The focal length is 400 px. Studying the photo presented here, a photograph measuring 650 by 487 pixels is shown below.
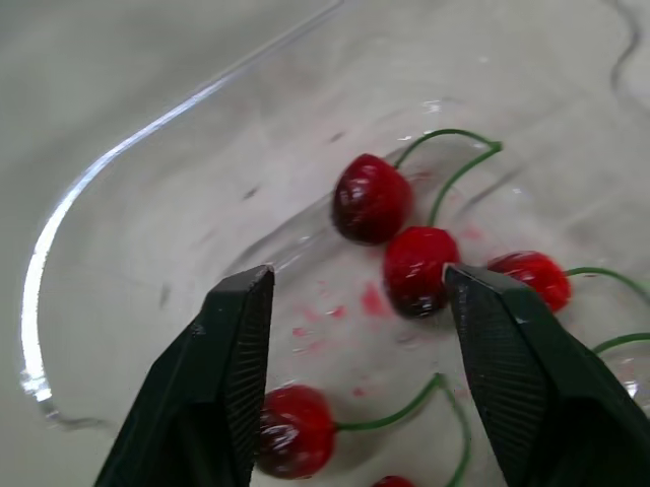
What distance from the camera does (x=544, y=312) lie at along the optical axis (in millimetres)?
69

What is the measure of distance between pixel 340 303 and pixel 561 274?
7.4 cm

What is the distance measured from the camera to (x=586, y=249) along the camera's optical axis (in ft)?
0.464

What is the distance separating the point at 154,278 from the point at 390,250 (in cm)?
9.4

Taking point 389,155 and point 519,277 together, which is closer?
point 519,277

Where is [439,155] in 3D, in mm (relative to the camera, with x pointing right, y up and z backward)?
(45, 35, -158)

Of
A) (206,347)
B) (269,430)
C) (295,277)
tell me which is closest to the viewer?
(206,347)

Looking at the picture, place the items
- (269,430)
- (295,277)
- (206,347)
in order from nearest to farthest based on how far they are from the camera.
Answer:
(206,347) < (269,430) < (295,277)

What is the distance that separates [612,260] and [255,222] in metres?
0.133

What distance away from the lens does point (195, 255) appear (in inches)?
6.31

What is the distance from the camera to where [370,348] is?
0.144 meters

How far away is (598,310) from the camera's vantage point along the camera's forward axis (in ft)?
0.441

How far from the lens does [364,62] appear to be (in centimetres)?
17.5

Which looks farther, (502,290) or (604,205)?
(604,205)

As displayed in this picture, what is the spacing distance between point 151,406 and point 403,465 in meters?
0.099

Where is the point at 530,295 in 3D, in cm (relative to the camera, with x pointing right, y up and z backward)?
(3.7, -1.0, -7.3)

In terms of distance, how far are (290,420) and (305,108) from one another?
0.408 feet

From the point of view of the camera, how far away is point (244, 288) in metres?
0.079

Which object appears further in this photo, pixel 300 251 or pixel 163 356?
pixel 300 251

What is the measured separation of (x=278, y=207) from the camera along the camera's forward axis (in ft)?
0.532

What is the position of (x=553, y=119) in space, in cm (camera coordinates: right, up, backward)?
(9.0, 5.0, -15.7)

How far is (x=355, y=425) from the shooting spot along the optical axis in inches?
5.36
